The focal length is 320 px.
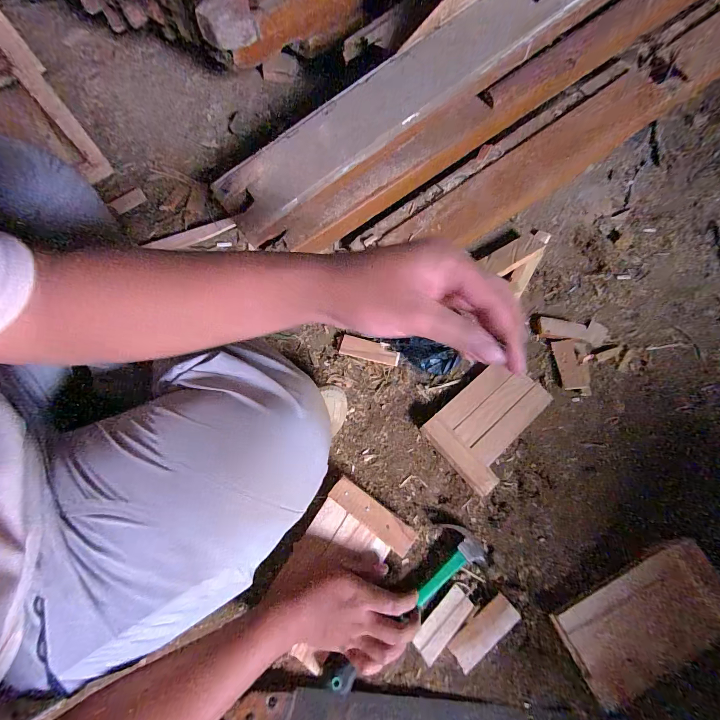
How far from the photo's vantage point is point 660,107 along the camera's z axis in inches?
23.00

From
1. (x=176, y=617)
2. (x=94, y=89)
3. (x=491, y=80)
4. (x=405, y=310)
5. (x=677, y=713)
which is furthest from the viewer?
(x=94, y=89)

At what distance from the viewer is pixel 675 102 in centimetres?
58.1

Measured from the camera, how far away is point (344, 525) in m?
0.473

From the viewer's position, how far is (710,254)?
27.01 inches

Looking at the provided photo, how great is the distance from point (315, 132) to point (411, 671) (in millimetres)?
818

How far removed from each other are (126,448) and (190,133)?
0.863 metres

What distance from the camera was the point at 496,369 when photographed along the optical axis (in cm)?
58.4

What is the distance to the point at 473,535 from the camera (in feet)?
1.582

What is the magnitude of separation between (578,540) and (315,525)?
0.391 metres

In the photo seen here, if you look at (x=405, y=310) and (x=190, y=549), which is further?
(x=190, y=549)

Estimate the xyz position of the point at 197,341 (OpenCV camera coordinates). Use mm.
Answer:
(-142, -16, 282)

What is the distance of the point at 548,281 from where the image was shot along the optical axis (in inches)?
26.21

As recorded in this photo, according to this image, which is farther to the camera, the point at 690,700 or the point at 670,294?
the point at 670,294

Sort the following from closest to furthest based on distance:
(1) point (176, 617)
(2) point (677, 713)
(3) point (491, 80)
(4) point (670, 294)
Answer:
1. (1) point (176, 617)
2. (2) point (677, 713)
3. (3) point (491, 80)
4. (4) point (670, 294)

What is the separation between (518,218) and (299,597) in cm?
78.8

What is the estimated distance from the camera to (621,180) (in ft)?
2.460

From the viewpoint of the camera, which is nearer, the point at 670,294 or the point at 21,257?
the point at 21,257

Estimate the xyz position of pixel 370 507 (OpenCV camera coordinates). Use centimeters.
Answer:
(1.6, 21.7, 47.5)

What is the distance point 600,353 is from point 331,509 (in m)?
0.550

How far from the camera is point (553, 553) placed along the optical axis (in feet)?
1.550

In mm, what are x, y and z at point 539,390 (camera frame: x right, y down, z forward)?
(322, 54, 581)

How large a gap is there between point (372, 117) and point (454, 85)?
155 millimetres
